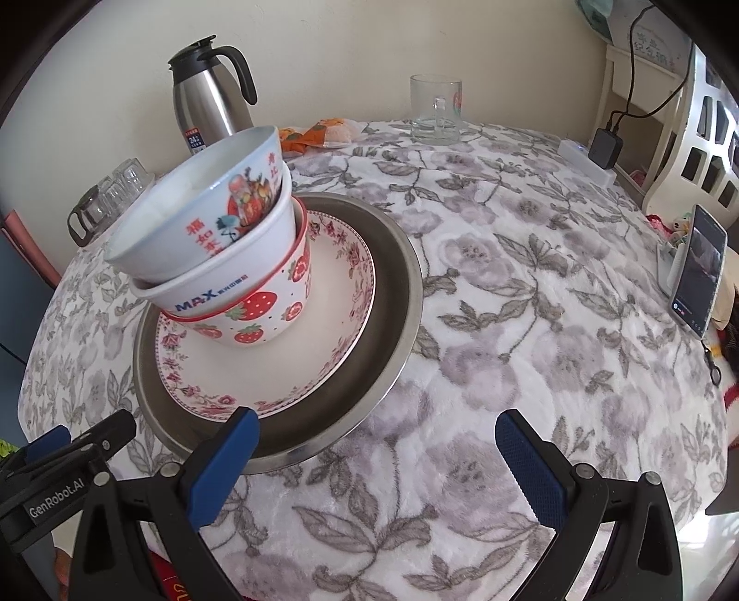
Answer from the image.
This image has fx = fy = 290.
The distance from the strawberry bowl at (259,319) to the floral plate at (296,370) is 1.7 inches.
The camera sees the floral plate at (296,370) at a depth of 6.9 inches.
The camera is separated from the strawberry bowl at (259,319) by 6.0 inches.
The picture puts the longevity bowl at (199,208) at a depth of 3.3 inches.
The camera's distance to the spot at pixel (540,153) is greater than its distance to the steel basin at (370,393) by 9.0 inches.
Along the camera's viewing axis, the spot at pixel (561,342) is 8.0 inches out.
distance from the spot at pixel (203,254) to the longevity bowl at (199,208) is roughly 0.9 inches
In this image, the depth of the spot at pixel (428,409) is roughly 7.5 inches.
